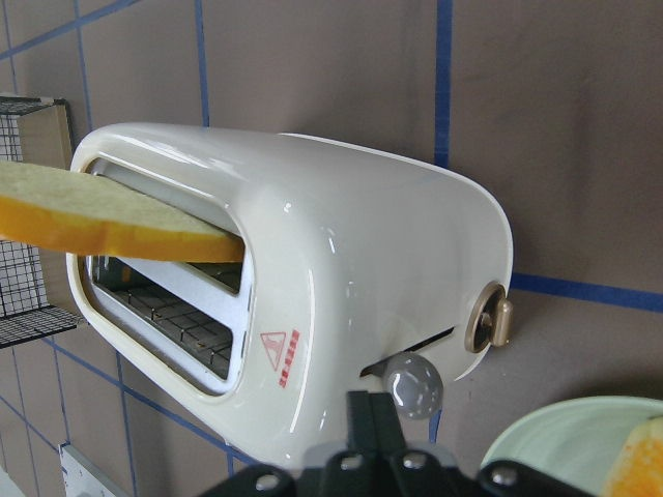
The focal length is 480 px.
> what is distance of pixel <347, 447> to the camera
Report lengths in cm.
12.6 centimeters.
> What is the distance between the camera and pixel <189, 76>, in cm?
45.6 centimeters.
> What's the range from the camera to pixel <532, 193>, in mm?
272 millimeters.
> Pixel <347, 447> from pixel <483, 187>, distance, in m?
0.205 meters.
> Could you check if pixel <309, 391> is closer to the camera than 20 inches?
Yep.
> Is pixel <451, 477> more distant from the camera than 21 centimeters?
Nope.
